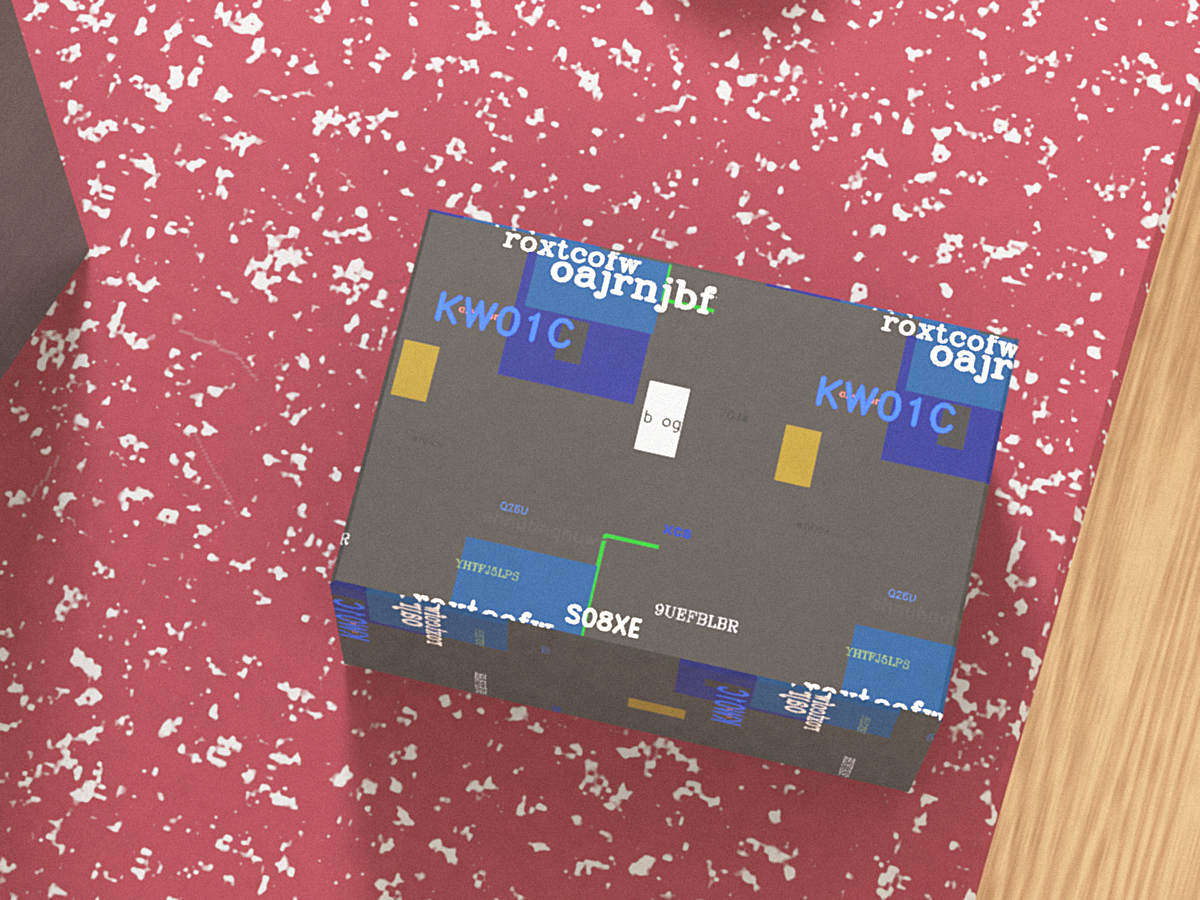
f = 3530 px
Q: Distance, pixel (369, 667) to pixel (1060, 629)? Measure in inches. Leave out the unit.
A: 33.5
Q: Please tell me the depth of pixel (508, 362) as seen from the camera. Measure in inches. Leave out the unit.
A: 23.4
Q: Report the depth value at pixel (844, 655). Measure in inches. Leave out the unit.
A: 22.8
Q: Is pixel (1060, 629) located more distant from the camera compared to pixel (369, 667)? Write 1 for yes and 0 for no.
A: 1
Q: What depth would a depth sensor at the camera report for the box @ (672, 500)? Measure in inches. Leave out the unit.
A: 23.2
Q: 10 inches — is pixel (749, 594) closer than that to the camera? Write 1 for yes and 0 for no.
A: 0
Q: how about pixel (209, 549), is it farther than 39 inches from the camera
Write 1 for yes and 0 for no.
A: 0
